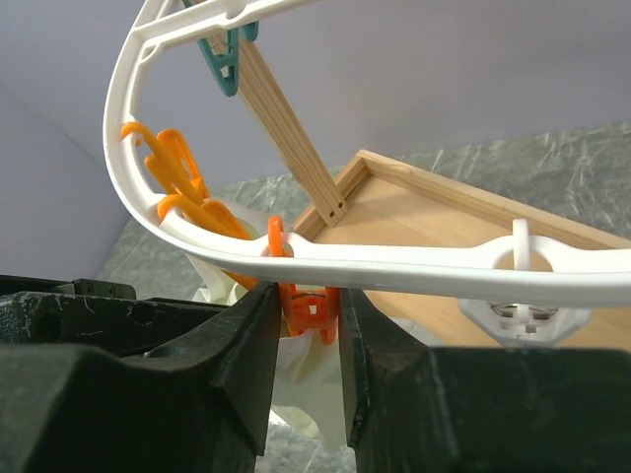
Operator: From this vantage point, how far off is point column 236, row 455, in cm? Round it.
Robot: 8 centimetres
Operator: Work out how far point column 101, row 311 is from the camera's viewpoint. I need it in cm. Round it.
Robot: 12 centimetres
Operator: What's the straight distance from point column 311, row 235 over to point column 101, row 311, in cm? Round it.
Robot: 54 centimetres
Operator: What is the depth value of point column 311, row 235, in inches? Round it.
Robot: 26 inches
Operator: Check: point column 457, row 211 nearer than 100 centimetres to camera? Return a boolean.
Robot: true
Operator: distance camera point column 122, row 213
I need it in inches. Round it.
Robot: 39 inches
